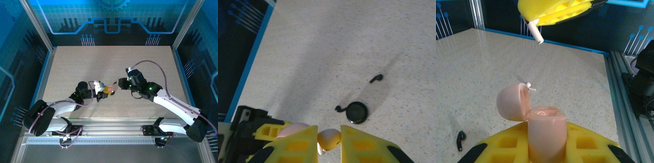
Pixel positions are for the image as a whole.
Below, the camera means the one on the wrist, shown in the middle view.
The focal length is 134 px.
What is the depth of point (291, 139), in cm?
7.1
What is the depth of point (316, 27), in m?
0.459
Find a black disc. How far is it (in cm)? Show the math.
Position in the image: (357, 112)
Edge pixels: (357, 101), (357, 124)
Size in the image = 124 - 101 = 23 px
Actual size ≈ 4.7 cm
Depth = focal length · actual size / size in the image = 134 · 4.7 / 23 = 27.4 cm
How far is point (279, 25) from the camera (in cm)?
59.4
